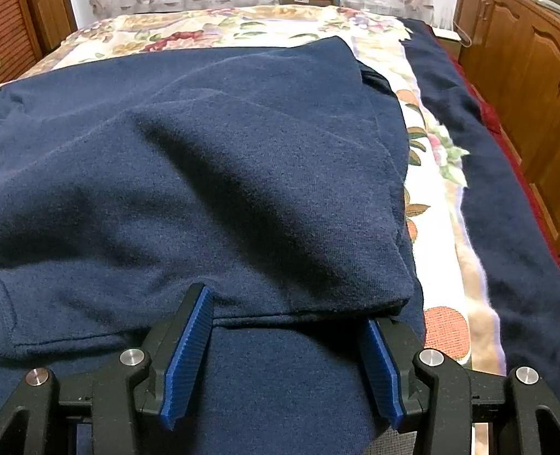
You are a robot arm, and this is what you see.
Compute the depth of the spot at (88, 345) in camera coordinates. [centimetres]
11.0

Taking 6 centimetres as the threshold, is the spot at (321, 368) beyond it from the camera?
Yes.

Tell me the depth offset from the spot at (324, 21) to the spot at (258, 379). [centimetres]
-96.9

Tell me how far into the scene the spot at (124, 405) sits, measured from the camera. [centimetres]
5.9

